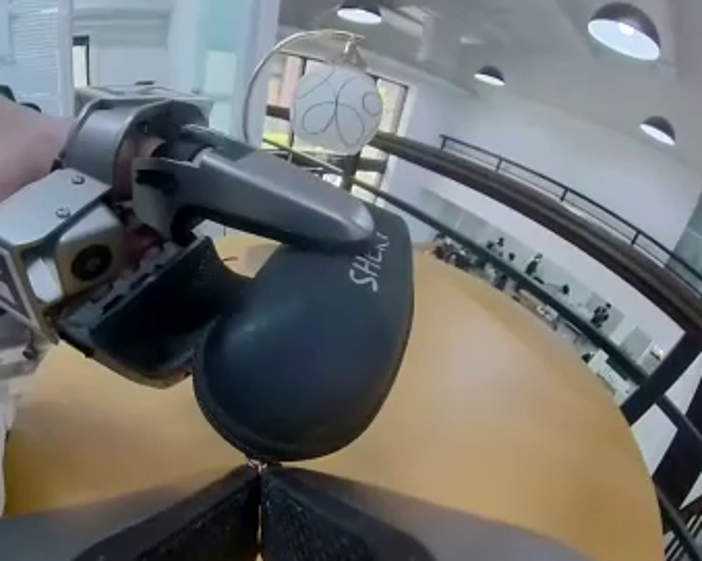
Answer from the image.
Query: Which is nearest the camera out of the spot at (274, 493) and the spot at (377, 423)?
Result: spot at (274, 493)
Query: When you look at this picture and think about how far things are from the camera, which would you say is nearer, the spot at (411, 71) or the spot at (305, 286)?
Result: spot at (305, 286)
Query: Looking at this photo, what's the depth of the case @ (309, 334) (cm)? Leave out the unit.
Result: 10.1
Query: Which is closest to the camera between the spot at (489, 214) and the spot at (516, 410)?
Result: spot at (516, 410)
